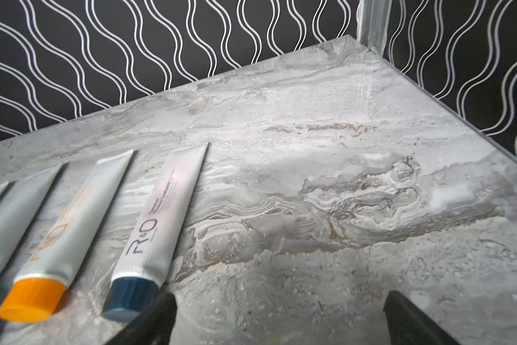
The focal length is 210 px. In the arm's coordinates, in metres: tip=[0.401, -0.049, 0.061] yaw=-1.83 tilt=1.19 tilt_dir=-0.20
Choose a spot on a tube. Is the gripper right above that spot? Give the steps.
Tube: at (42, 280)
Spot straight below the gripper: (298, 328)
Offset right in the picture ≈ -0.191 m
Offset up in the picture ≈ 0.029 m
Picture right, in the arm's axes = (cos(yaw), sin(yaw)) = (cos(-1.83), sin(-1.83)) = (-0.256, -0.967)
Picture up, in the arm's axes = (-sin(yaw), cos(yaw)) = (0.967, -0.256)
Move = offset right × picture right + offset up × picture up = -0.191 × (-0.256, -0.967) + 0.029 × (0.967, -0.256) = (0.077, 0.177) m
New position = tip + move = (0.401, -0.049) + (0.077, 0.177) = (0.478, 0.128) m
Length of the move = √(0.077² + 0.177²) = 0.193 m
Lined up (within 0.02 m)? 0.193 ≥ 0.02, so no
